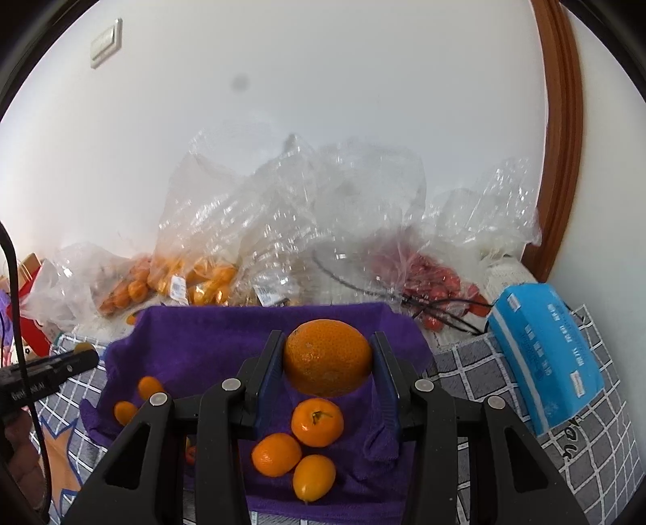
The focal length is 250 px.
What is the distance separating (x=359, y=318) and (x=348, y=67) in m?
0.323

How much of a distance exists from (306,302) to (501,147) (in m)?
0.391

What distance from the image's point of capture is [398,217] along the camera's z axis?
202 millimetres

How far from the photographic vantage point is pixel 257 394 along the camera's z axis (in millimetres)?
72

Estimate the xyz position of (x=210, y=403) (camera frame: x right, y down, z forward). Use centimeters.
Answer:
(-3.7, 4.0, 6.4)

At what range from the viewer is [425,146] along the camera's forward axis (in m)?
0.310

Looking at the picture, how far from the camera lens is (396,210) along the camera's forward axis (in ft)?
0.650

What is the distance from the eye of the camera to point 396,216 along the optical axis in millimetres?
202

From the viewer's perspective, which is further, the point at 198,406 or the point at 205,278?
the point at 205,278

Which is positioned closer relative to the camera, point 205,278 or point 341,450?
point 341,450

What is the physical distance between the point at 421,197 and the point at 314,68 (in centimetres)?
23.9

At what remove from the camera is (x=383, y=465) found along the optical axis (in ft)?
0.505

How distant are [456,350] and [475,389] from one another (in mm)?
50

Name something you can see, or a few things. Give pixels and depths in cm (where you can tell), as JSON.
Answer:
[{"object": "large orange", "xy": [327, 357], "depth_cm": 9.8}, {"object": "blue tissue pack", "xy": [549, 355]}, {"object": "bag", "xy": [428, 274], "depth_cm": 30.1}]

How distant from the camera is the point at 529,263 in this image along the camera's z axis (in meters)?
0.399

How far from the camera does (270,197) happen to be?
0.899ft

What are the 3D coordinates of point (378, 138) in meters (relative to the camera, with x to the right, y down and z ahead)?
(0.072, -0.192, 0.308)

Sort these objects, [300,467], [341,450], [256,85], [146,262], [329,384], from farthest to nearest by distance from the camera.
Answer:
[146,262]
[256,85]
[341,450]
[300,467]
[329,384]
